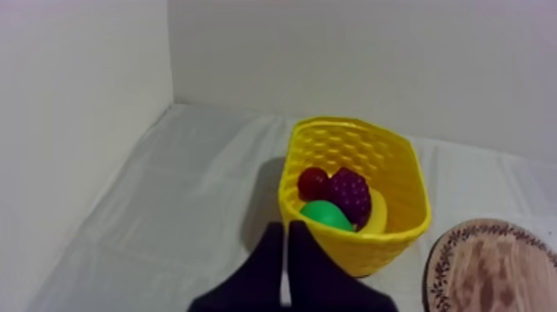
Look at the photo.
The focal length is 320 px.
Operator: Tell me how far into the scene the banana @ (x=378, y=212) sits, measured from the camera.
Robot: I'd estimate 0.473 meters.
Operator: what is distance of the grapes @ (x=348, y=195) to the camera
Robot: Roughly 0.459 meters.
Operator: Now determine: the spot at pixel (x=399, y=225) or the basket @ (x=358, y=125), which is farther from the camera?
Robot: It's the basket @ (x=358, y=125).
Operator: I need to know: is the small red fruit @ (x=312, y=180) nearer the camera than the spot at pixel (x=387, y=245) is?
Robot: No
